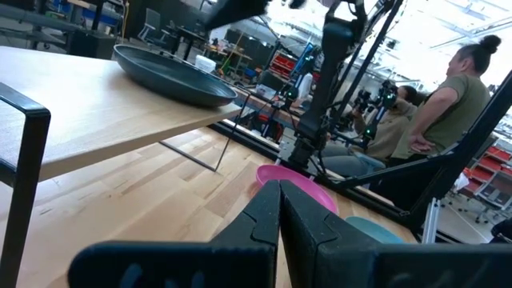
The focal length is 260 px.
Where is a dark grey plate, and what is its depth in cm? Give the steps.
Pixel: (155, 78)
Edge pixels: (116, 59), (233, 100)
Apparent span = sqrt((233 - 116)**2 + (100 - 59)**2) = 124 px
Physical span ~ 16.8 cm
Distance from the camera = focal length * physical span / apparent span = 260 * 16.8 / 124 = 35.2 cm
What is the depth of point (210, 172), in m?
0.542
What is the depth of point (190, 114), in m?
0.328
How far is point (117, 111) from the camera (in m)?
0.244
